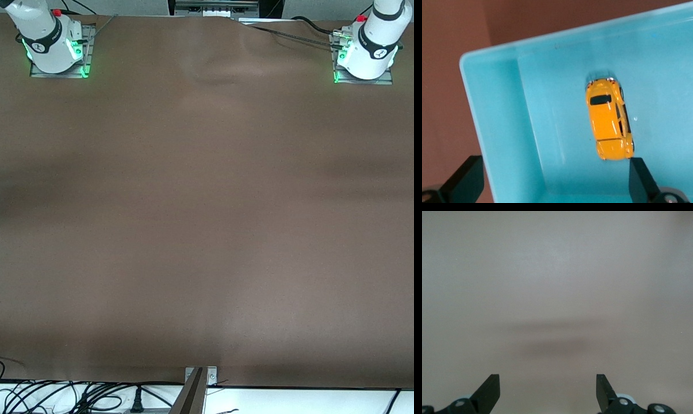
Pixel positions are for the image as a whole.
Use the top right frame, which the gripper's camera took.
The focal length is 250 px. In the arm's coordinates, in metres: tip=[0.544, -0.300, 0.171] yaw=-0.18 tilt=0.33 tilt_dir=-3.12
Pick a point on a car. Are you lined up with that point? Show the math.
Car: at (610, 119)
Going straight down, the gripper lands at: (602, 101)
Error right in the image: about 0.010 m
Error up in the image: about -0.022 m
Image right, in the arm's axes = (cos(yaw), sin(yaw)) = (cos(-0.18), sin(-0.18)) = (0.984, -0.179)
Image up, in the arm's axes = (-sin(yaw), cos(yaw)) = (0.179, 0.984)
Move = error right * image right + error up * image up = 0.010 * (0.984, -0.179) + (-0.022) * (0.179, 0.984) = (0.006, -0.023) m
Target = tip + move = (0.544, -0.300) + (0.006, -0.023) = (0.550, -0.323) m
Distance to move = sqrt(0.006^2 + (-0.023)^2) = 0.024 m
Lined up (within 0.02 m)? 0.024 >= 0.02, so no
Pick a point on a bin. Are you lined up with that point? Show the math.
Bin: at (489, 123)
Going straight down, the gripper lands at: (602, 101)
Error right in the image: about -0.123 m
Error up in the image: about -0.022 m
Image right, in the arm's axes = (cos(yaw), sin(yaw)) = (cos(-0.18), sin(-0.18)) = (0.984, -0.179)
Image up, in the arm's axes = (-sin(yaw), cos(yaw)) = (0.179, 0.984)
Move = error right * image right + error up * image up = -0.123 * (0.984, -0.179) + (-0.022) * (0.179, 0.984) = (-0.125, 0.000) m
Target = tip + move = (0.544, -0.300) + (-0.125, 0.000) = (0.419, -0.300) m
Distance to move = sqrt((-0.125)^2 + 0.000^2) = 0.125 m
Lined up (within 0.02 m)? 0.125 >= 0.02, so no
